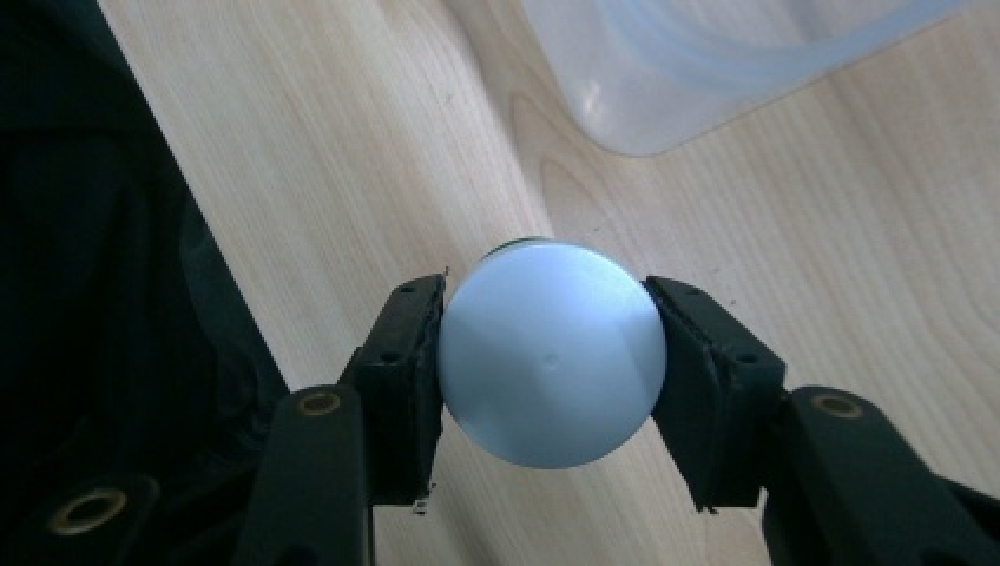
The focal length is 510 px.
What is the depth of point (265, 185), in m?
0.21
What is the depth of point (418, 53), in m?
0.20
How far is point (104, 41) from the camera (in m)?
0.27
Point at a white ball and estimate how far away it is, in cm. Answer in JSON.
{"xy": [548, 352], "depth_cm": 8.3}
